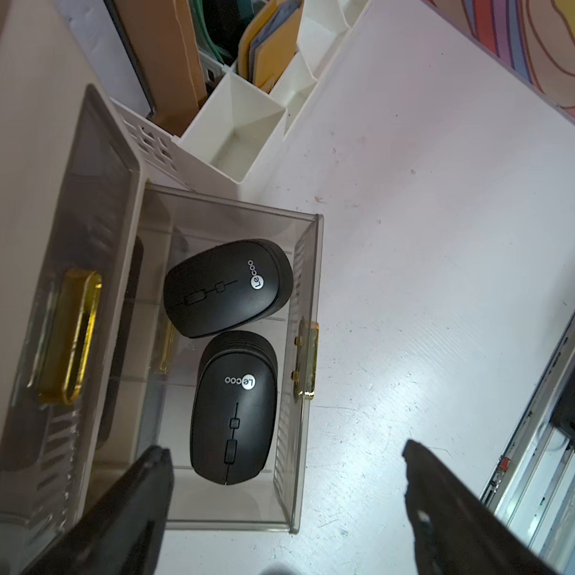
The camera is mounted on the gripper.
Q1. Choose farther or closer: relative to the camera, which way must the black mouse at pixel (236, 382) move to reach the gold handle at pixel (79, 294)?
a: farther
b: closer
A1. b

Q2. If the goal is to close the gap to the gold handle, should the gripper travel up or down in the image?
a: up
b: down
A2. a

Q3. Is the black mouse sitting left or right of the gold handle in the photo?
a: left
b: right
A3. b

